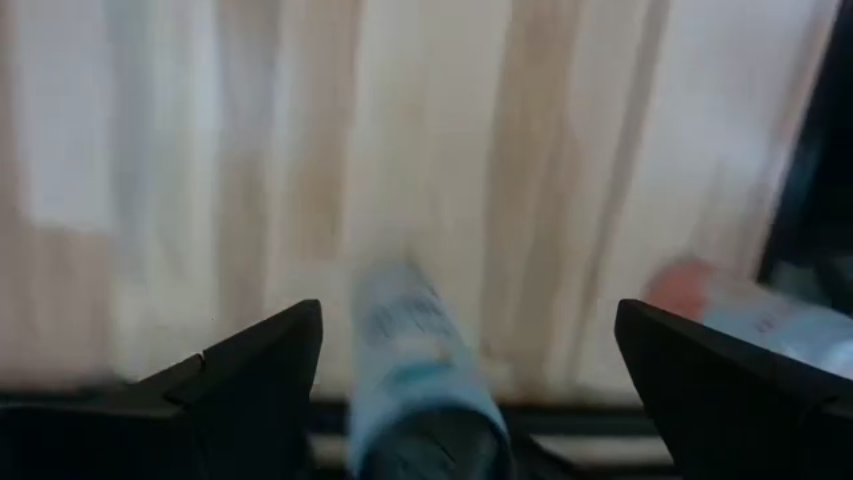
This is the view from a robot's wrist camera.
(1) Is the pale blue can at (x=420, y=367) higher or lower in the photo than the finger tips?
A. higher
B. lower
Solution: B.
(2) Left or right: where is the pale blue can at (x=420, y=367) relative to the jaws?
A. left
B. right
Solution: A.
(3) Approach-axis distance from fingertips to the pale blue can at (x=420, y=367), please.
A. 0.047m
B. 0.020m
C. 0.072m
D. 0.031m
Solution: A.
